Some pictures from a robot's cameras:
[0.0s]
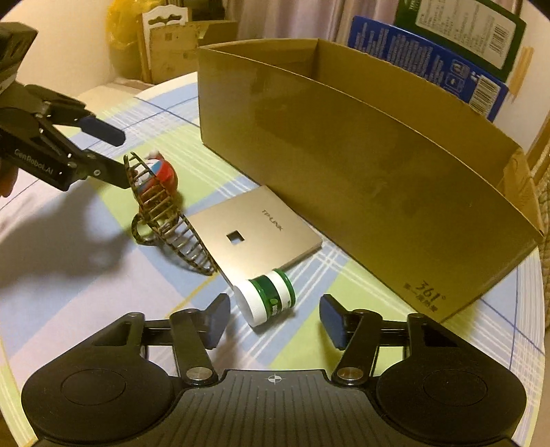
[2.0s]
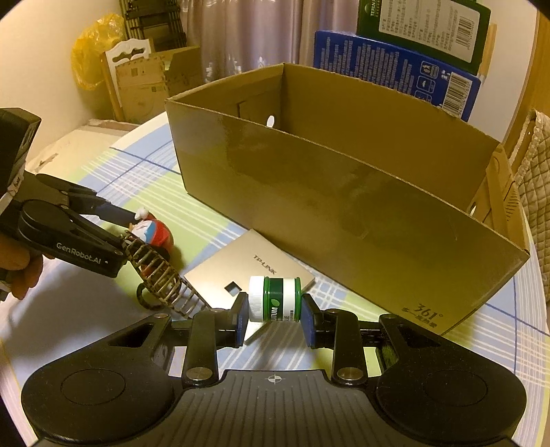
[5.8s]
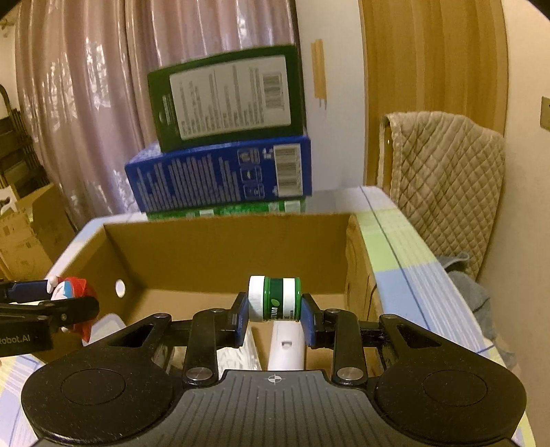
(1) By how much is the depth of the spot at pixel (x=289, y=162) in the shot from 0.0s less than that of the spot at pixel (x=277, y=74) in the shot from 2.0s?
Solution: 11.8 cm
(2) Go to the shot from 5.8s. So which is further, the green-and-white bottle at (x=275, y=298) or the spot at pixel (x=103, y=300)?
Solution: The spot at pixel (x=103, y=300)
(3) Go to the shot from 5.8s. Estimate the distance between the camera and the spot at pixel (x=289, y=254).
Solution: Roughly 30.4 cm
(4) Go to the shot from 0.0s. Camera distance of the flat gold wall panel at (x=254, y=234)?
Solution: Roughly 21.7 cm
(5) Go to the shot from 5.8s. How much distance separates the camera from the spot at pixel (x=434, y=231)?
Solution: Roughly 58.5 cm
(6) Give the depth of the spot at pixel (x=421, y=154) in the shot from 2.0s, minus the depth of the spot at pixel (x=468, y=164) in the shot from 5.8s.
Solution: -20.6 cm
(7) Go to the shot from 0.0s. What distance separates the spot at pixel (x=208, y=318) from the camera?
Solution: Roughly 9.5 cm
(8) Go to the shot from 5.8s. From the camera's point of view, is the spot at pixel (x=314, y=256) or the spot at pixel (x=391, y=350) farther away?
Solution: The spot at pixel (x=314, y=256)
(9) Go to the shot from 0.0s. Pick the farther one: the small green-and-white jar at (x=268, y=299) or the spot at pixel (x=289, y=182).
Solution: The spot at pixel (x=289, y=182)
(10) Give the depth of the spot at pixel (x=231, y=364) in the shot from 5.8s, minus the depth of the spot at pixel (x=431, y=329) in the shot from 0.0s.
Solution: 16.5 cm
